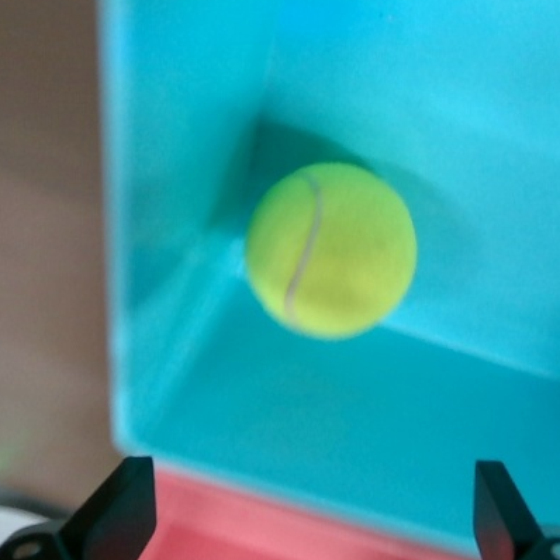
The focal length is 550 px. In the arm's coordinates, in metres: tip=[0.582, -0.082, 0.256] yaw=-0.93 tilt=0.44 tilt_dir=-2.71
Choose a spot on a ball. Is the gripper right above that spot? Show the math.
Ball: pixel (331, 251)
Where the gripper would land: (346, 315)
Gap right in the image ≈ -0.005 m
Gap up in the image ≈ 0.028 m
Image right, in the arm's axes = (cos(yaw), sin(yaw)) = (cos(-0.93), sin(-0.93)) = (0.598, -0.802)
Image up, in the arm's axes = (-sin(yaw), cos(yaw)) = (0.802, 0.598)
Move = gap right × image right + gap up × image up = -0.005 × (0.598, -0.802) + 0.028 × (0.802, 0.598) = (0.019, 0.021) m
Goal = tip + move = (0.582, -0.082) + (0.019, 0.021) = (0.601, -0.061) m
Distance to move = √(0.019² + 0.021²) = 0.028 m
Lined up (within 0.02 m)? 0.028 ≥ 0.02, so no
